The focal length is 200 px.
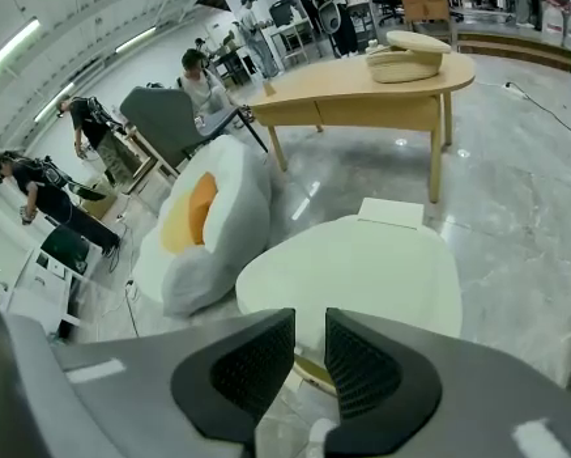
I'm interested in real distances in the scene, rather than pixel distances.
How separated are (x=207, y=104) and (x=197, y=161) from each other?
4.288 ft

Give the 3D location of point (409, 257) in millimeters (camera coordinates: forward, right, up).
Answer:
(204, 145, -35)

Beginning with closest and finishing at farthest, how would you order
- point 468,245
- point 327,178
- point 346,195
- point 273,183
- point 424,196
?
point 468,245, point 424,196, point 346,195, point 327,178, point 273,183

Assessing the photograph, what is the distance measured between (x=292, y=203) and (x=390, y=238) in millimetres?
756

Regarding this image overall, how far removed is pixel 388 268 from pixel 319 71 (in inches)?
36.94

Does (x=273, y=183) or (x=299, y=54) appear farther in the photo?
(x=299, y=54)

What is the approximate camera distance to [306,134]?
1.325m

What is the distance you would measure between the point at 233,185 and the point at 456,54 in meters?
0.932

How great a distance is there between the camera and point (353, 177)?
895 millimetres

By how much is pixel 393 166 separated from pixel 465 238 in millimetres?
464

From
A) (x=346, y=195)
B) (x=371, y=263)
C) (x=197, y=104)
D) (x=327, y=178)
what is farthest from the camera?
(x=197, y=104)

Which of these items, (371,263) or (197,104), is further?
(197,104)

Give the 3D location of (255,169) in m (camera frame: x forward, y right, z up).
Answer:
(0.674, -0.109, 0.208)

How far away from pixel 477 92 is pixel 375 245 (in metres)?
1.650

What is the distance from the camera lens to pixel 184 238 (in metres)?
0.848

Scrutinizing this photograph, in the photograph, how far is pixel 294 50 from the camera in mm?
3004

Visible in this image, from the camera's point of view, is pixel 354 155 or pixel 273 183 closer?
pixel 354 155

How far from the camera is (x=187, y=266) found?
59.7 centimetres

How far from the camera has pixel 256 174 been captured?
67.6 cm

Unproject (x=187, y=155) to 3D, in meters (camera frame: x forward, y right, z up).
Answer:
(1.188, -0.653, 0.472)

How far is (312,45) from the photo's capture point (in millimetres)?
2831

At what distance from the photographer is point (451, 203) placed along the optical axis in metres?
0.595

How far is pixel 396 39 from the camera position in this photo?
34.4cm
